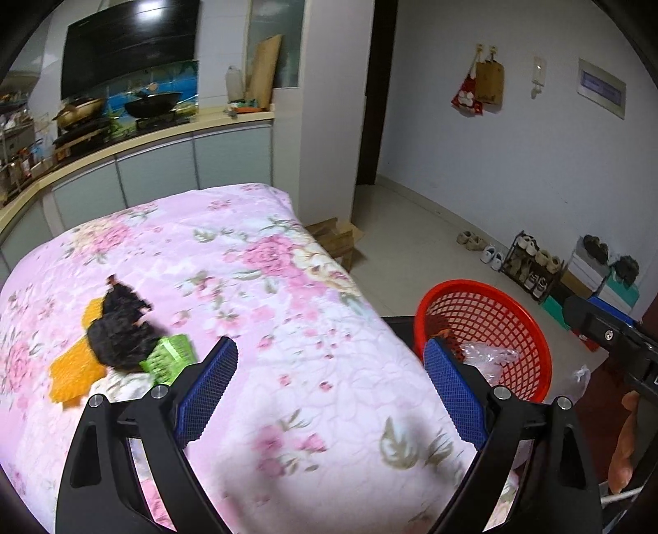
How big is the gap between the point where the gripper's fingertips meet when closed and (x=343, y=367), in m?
0.079

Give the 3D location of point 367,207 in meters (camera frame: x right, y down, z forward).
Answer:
(0.315, -0.532, 2.002)

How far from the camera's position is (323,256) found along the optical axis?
0.317 meters

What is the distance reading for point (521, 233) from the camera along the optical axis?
137.5cm

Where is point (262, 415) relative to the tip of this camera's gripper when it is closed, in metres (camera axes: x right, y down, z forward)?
(-0.048, 0.070, 0.030)

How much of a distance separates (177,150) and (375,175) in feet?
6.598

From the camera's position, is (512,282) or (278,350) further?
(512,282)

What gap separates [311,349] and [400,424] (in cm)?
9.7

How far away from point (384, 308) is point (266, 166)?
909 mm

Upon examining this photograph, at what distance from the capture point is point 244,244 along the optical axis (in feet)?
1.030

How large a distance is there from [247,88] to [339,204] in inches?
36.79

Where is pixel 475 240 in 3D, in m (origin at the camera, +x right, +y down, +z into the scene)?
(1.095, -0.240, 1.655)

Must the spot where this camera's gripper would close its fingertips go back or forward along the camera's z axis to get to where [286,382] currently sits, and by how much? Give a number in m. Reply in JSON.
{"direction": "forward", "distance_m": 0.051}

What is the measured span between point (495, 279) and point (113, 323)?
1.796 metres

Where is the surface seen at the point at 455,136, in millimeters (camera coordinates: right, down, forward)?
(1003, -1077, 1614)

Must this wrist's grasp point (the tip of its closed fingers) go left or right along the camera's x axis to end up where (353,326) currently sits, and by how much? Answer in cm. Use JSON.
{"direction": "right", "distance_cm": 2.3}

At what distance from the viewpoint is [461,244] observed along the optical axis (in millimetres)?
1703

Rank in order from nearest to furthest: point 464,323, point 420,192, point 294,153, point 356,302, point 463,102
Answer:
point 356,302 → point 464,323 → point 294,153 → point 463,102 → point 420,192

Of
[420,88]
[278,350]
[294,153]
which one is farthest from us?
[420,88]

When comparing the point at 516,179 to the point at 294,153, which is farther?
the point at 516,179

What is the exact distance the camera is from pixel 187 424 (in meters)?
0.059

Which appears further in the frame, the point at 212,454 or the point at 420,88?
the point at 420,88

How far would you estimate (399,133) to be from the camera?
6.671 feet

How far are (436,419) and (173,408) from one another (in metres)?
0.185

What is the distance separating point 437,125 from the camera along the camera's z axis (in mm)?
1687

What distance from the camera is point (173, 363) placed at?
0.159 m

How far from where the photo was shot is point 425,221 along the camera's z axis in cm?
191.2
